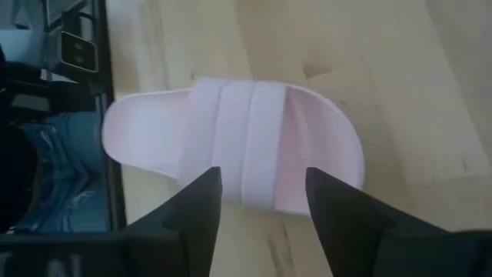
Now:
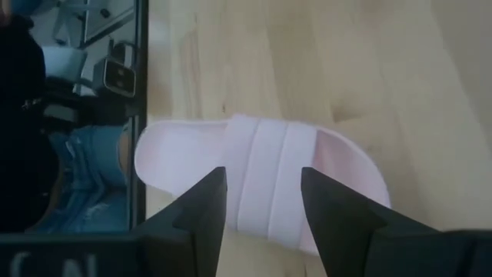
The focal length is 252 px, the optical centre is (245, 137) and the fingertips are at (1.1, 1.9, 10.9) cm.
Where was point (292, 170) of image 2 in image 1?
[262, 132]
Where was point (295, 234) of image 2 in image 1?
[269, 195]
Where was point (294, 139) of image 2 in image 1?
[263, 99]
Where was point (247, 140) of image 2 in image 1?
[214, 105]
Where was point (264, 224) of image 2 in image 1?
[236, 188]
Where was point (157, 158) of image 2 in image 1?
[128, 134]
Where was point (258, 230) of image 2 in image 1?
[231, 195]
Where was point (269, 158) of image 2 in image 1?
[238, 122]
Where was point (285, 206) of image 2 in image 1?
[257, 169]
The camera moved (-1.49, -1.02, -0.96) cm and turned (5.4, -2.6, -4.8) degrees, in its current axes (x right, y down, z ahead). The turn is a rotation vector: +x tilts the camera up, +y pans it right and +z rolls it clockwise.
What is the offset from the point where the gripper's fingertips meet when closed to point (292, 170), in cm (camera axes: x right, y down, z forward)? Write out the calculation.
Same point in image 1: (262, 132)
Lens distortion: small
Without the rotation = (262, 132) rotated by (-5.4, 2.6, 4.8) degrees = (273, 158)
Shift in x = 273 − 292 = -19 px
Pixels from centre = 273 − 245 = 28 px
Depth = (focal length × move right − pixels from centre × move ahead) / shift = (252 × (-1.49) − 28 × (-0.96)) / (-19) = (-375.48 − (-26.88)) / (-19) = -348.6 / (-19) = 18.3 cm
Right of the camera = (x − centre x) × depth / focal length = (292 − 245) × 18.3 / 252 = 3.4 cm
Down from the camera = (y − centre y) × depth / focal length = (170 − 137) × 18.3 / 252 = 2.4 cm
From the fingertips = (right, down, depth) − fingertips = (3.4, 2.4, 18.3) − (1.1, 1.9, 10.9) = (2.3, 0.5, 7.4) cm
Would the fingertips close on that exact spot? no
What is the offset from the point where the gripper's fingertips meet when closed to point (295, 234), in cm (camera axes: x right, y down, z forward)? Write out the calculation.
Same point in image 1: (269, 195)
Lens distortion: small
Without the rotation = (269, 195) rotated by (-5.4, 2.6, 4.8) degrees = (275, 223)
Shift in x = 275 − 295 = -20 px
Pixels from centre = 275 − 245 = 30 px
Depth = (focal length × move right − pixels from centre × move ahead) / shift = (252 × (-1.49) − 30 × (-0.96)) / (-20) = (-375.48 − (-28.8)) / (-20) = -346.68 / (-20) = 17.3 cm
Right of the camera = (x − centre x) × depth / focal length = (295 − 245) × 17.3 / 252 = 3.4 cm
Down from the camera = (y − centre y) × depth / focal length = (234 − 137) × 17.3 / 252 = 6.7 cm
From the fingertips = (right, down, depth) − fingertips = (3.4, 6.7, 17.3) − (1.1, 1.9, 10.9) = (2.3, 4.8, 6.4) cm
Would the fingertips close on that exact spot? no
